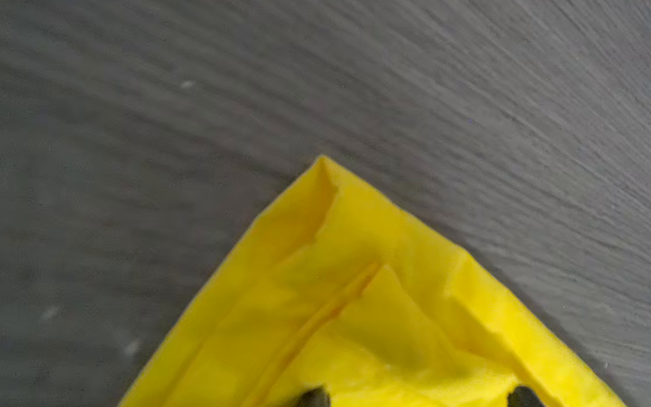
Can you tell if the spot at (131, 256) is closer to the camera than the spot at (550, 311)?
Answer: yes
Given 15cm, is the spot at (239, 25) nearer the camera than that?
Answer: yes
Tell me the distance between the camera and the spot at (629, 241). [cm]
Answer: 15
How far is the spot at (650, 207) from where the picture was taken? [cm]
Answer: 16
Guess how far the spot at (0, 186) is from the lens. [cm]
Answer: 8
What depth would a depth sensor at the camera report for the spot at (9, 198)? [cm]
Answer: 8
